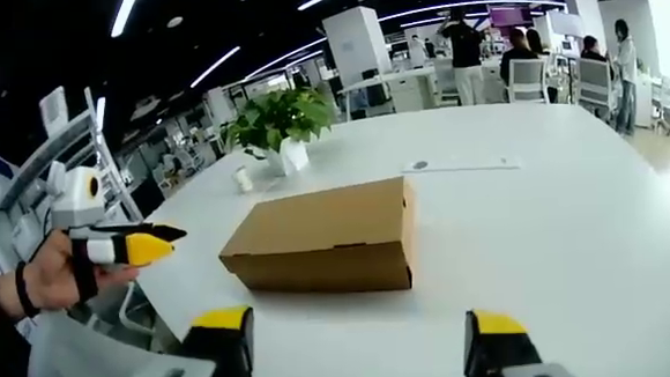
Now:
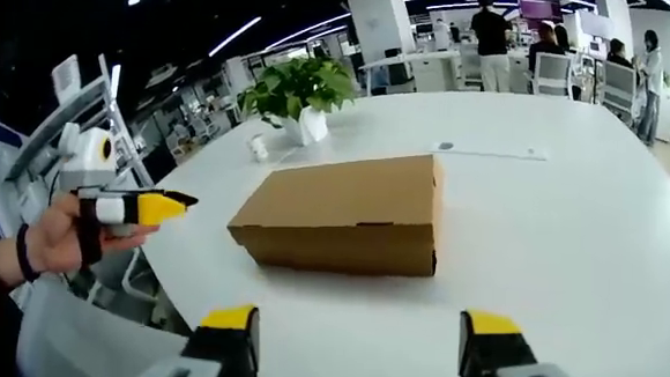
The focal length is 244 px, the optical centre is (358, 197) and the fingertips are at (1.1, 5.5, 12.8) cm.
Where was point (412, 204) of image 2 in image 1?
[384, 224]
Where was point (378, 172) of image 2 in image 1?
[353, 198]
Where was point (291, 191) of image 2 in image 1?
[276, 220]
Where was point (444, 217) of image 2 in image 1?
[416, 234]
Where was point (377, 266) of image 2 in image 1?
[358, 284]
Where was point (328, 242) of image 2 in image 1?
[311, 264]
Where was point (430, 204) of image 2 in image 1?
[400, 223]
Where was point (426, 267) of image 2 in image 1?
[404, 281]
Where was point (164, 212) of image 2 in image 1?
[153, 252]
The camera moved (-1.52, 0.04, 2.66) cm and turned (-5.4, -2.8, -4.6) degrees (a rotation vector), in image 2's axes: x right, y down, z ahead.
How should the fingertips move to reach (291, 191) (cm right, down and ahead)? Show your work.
Match in image 1: (276, 220)
Lens distortion: small
With the camera's turn undone = (276, 220) rotated by (5.4, 2.8, 4.6) degrees = (289, 191)
Parallax in x = 289 - 291 = -2 px, too small to triangulate
Depth by eye ~ 36.1 cm
Right of the camera ~ -10.1 cm
Down from the camera ~ -1.0 cm
Offset = (right, down, depth) - fingertips = (-10.1, -1.0, 36.1) - (1.1, 5.5, 12.8) = (-11.2, -6.5, 23.3) cm
Would closing now pinch that exact spot? no
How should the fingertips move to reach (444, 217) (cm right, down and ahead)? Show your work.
Match in image 1: (416, 234)
Lens distortion: too large to triangulate
Depth by eye ~ 36.1 cm
Right of the camera ~ 13.3 cm
Down from the camera ~ 3.1 cm
Offset = (right, down, depth) - fingertips = (13.3, 3.1, 36.1) - (1.1, 5.5, 12.8) = (12.2, -2.4, 23.3) cm
Would closing now pinch that exact spot? no
